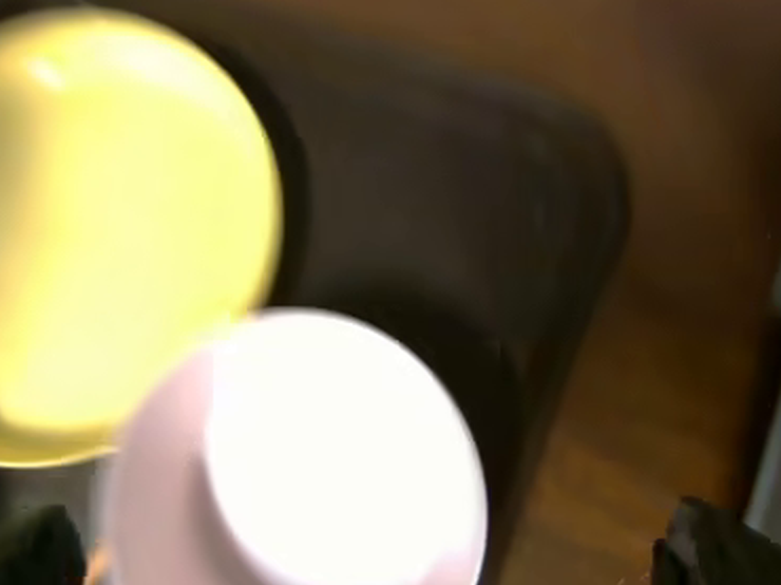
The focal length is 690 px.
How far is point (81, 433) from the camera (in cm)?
26.8
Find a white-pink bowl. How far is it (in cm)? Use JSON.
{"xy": [300, 495], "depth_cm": 25.2}
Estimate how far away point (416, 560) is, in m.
0.233
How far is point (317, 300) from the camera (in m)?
0.273
